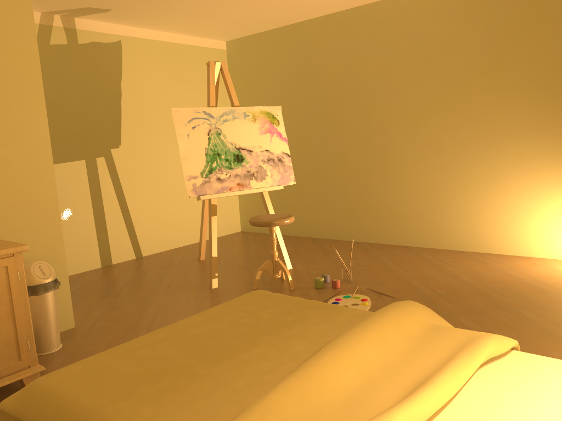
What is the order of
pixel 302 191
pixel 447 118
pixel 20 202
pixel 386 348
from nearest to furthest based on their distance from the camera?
pixel 386 348 → pixel 20 202 → pixel 447 118 → pixel 302 191

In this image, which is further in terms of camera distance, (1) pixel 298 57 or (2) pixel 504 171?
(1) pixel 298 57

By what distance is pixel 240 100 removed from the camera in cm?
604

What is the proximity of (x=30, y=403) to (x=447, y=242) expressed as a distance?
393 cm

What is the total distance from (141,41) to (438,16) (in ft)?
9.75

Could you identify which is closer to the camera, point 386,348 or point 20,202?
point 386,348

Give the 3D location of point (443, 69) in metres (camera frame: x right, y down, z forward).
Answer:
(1.47, -1.28, 4.39)

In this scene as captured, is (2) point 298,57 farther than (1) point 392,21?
Yes

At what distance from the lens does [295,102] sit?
5500 millimetres

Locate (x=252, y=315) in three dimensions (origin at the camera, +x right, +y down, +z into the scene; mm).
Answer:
(-117, 426, 1974)

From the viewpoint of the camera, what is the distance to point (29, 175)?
2.95 m

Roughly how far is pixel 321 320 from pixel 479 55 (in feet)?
10.8

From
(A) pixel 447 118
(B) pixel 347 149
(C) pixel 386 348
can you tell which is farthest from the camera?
(B) pixel 347 149

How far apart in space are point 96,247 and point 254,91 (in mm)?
2573

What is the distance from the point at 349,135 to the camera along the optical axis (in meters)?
5.12

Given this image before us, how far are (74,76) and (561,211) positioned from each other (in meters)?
4.45

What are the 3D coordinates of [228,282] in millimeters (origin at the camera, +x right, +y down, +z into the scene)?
(-438, 593, 4027)

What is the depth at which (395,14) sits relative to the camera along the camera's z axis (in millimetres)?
4601

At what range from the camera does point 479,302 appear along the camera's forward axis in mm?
3146

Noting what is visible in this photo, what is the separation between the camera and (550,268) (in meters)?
3.80

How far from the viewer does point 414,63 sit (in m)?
4.56

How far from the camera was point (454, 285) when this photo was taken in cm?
354

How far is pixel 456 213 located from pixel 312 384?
3.60 m
